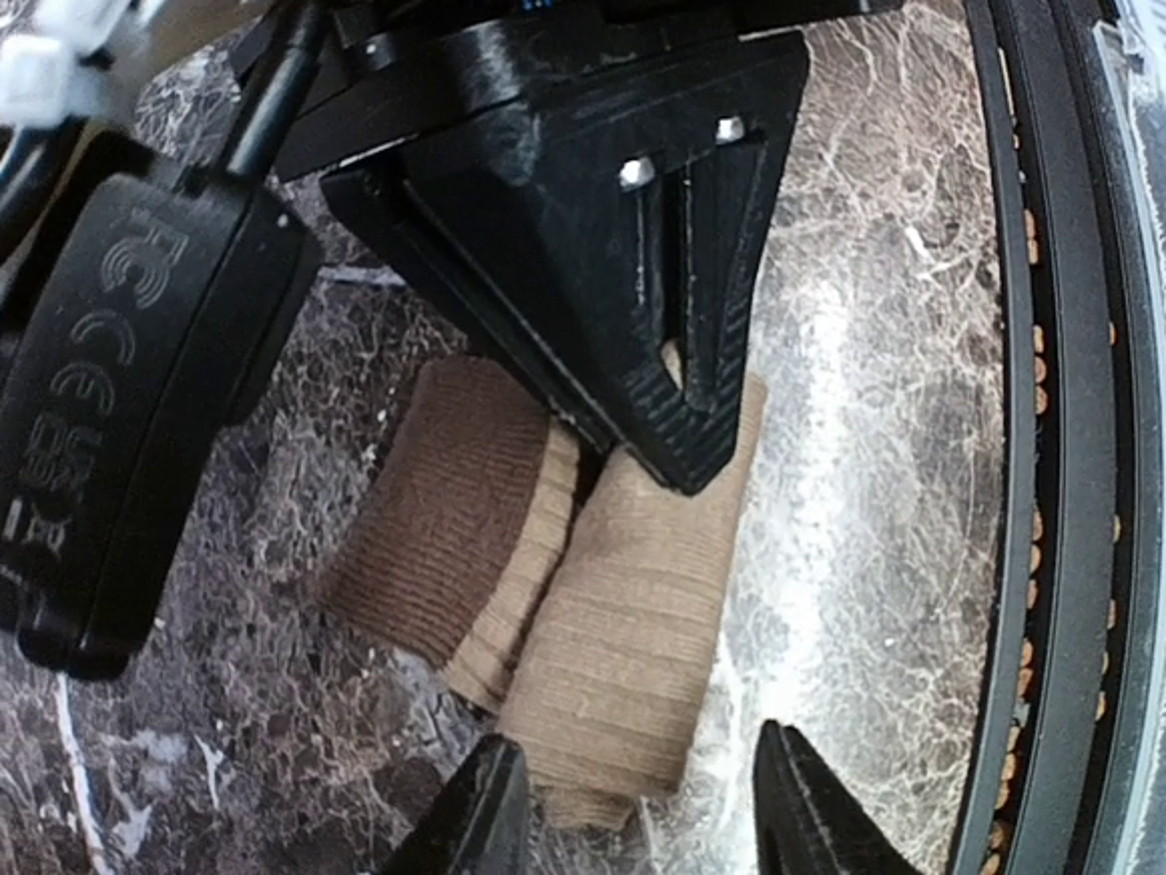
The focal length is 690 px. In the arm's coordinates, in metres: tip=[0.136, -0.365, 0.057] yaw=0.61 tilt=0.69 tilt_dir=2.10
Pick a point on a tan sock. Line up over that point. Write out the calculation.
Tan sock: at (605, 703)
Spot straight below the gripper: (634, 736)
Offset right in the picture ~ -0.005 m
Offset up in the picture ~ 0.006 m
Picture right, in the arm's axes = (cos(yaw), sin(yaw)) = (cos(0.61), sin(0.61)) = (0.820, 0.573)
Picture up, in the arm's axes = (-sin(yaw), cos(yaw)) = (-0.573, 0.820)
Move = offset right * picture right + offset up * picture up = -0.005 * (0.820, 0.573) + 0.006 * (-0.573, 0.820) = (-0.008, 0.002) m
New position = tip + move = (0.136, -0.365) + (-0.008, 0.002) = (0.128, -0.363) m
Distance to move = sqrt((-0.008)**2 + 0.002**2) = 0.008 m
Lined up to begin with (within 0.02 m)? 0.008 < 0.02, so yes
